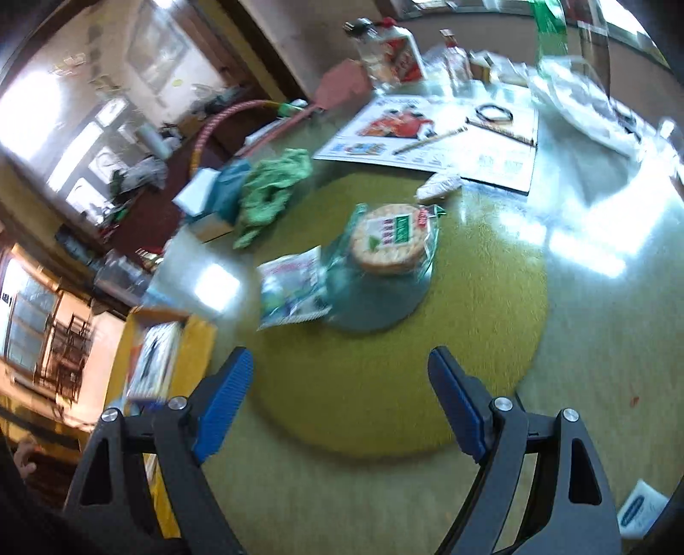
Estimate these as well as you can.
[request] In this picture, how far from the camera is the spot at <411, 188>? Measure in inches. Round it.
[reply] 11 inches
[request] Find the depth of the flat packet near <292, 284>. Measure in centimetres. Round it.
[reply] 24 centimetres
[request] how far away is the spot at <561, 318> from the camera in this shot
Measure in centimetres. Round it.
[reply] 15 centimetres
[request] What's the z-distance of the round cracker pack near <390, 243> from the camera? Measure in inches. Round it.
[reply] 9 inches
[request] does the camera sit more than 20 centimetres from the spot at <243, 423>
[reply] yes
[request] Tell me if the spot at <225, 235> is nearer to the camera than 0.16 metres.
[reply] no
